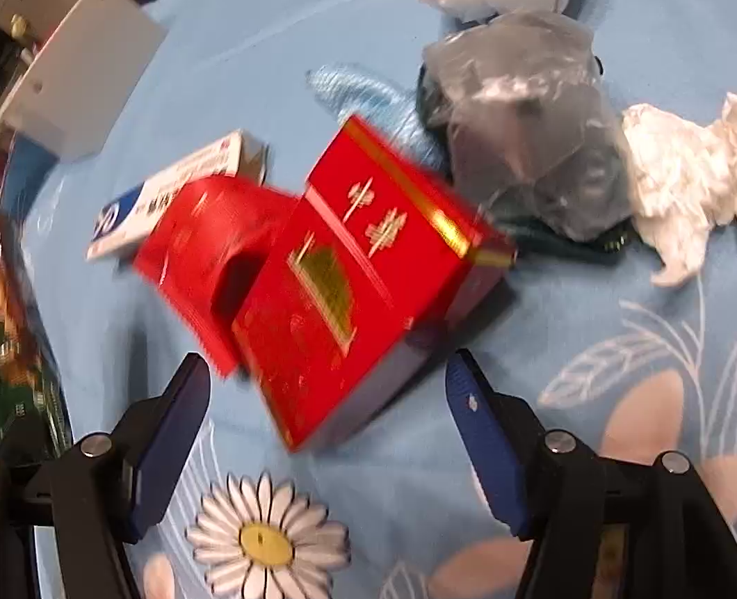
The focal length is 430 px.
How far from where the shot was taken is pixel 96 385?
0.226 m

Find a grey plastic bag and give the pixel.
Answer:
[533, 138]

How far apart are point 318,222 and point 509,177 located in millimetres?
55

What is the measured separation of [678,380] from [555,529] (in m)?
0.070

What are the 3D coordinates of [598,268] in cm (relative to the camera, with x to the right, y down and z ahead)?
(7.2, -0.8, 11.9)

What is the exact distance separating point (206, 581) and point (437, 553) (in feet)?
0.342

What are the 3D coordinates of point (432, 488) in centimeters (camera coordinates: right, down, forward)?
(2.0, 5.9, 12.3)

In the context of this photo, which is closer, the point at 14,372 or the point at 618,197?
the point at 618,197

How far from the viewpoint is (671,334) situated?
102 millimetres

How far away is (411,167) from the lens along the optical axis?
100 millimetres

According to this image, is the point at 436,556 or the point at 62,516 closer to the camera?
the point at 62,516

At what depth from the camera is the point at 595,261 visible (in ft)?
0.395

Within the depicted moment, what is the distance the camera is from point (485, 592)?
0.104 m

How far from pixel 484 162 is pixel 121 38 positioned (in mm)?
463

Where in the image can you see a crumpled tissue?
(700, 180)

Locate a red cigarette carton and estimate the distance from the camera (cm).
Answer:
(359, 284), 10.9 cm

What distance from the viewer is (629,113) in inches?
3.91

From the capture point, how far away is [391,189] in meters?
0.103

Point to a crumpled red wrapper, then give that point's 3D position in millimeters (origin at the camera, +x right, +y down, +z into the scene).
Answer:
[206,250], at (-59, -18, 149)

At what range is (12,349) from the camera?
0.440 feet
